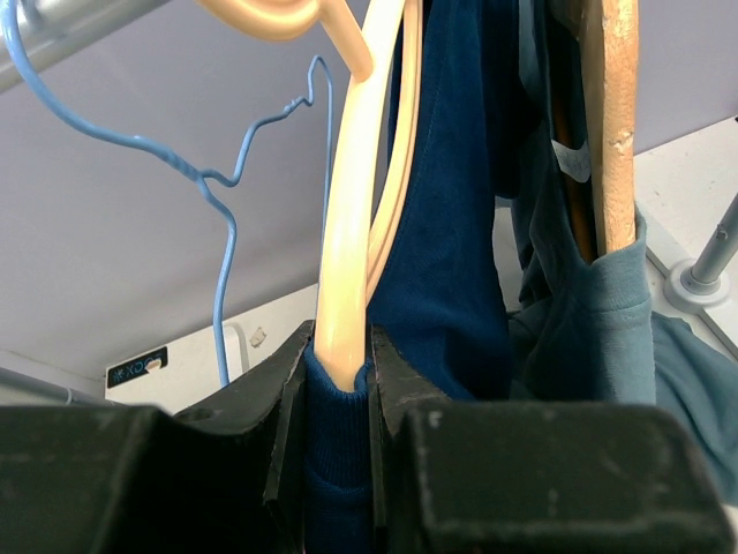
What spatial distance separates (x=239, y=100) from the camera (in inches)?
16.85

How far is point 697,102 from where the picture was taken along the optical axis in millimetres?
569

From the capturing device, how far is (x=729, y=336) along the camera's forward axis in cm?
46.3

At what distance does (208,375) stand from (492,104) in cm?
57.1

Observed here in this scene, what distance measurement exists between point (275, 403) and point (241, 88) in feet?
1.325

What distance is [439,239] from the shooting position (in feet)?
0.601

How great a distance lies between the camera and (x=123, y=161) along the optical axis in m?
0.447

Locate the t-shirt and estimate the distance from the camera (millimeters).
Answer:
(444, 231), 184 millimeters

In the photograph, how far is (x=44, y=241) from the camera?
1.633 feet

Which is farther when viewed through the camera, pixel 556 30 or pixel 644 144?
pixel 644 144

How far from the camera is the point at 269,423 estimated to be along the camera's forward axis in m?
0.068

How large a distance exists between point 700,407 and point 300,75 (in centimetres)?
50.1

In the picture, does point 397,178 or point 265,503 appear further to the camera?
point 397,178

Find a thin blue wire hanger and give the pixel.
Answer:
[226,184]

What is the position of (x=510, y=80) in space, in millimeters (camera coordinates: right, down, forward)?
(73, -98, 218)

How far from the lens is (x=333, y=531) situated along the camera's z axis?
0.315ft

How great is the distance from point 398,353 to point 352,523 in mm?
39

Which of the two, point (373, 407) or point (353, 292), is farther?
point (353, 292)

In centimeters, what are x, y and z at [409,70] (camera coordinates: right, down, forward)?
(1.7, -7.1, 15.2)
